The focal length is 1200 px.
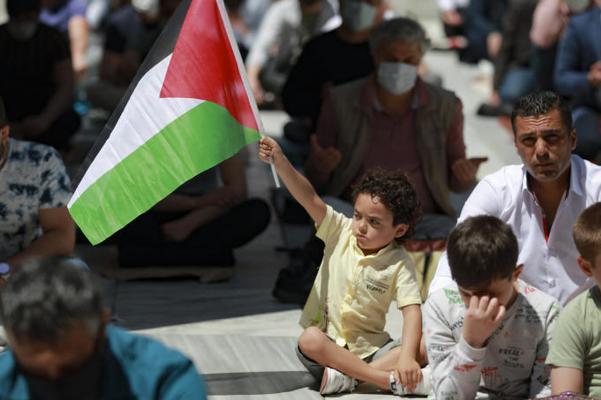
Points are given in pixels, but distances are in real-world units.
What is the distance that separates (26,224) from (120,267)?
1.52 meters

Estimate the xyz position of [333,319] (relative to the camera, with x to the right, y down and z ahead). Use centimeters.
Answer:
(14, 51, 510)

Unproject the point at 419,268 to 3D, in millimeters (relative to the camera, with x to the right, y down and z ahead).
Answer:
(620, 357, 6266)

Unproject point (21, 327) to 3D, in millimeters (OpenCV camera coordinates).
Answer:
(-639, 293, 2740)

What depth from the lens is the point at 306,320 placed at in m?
5.19

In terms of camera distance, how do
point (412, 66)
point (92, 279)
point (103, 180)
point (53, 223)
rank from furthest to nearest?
point (412, 66), point (53, 223), point (103, 180), point (92, 279)

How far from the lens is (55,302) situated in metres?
2.75

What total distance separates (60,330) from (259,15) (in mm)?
10342

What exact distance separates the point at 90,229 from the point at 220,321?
1.68 meters

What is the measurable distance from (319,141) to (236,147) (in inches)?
78.9

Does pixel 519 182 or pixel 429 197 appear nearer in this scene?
pixel 519 182

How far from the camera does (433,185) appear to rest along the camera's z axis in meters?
6.65

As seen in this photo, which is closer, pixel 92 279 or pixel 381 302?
pixel 92 279

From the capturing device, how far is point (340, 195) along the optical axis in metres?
6.80

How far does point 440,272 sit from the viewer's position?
15.5ft

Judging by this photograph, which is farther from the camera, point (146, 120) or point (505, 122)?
point (505, 122)

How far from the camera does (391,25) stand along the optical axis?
6.72 m

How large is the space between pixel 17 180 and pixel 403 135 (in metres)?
2.26

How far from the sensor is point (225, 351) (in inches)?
226

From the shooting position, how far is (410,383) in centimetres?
475

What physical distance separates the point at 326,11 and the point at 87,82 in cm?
304

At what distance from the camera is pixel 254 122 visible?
499cm

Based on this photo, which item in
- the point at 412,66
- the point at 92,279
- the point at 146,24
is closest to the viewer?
the point at 92,279
